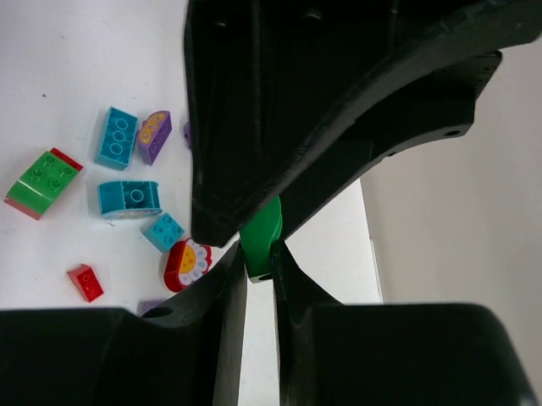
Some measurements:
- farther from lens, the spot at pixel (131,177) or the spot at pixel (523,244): spot at pixel (523,244)
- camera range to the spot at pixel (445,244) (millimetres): 617
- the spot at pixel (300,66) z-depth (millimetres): 104
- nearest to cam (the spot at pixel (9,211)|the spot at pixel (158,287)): spot at pixel (9,211)
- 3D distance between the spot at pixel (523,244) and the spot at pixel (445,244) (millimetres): 120
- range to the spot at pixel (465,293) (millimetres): 583
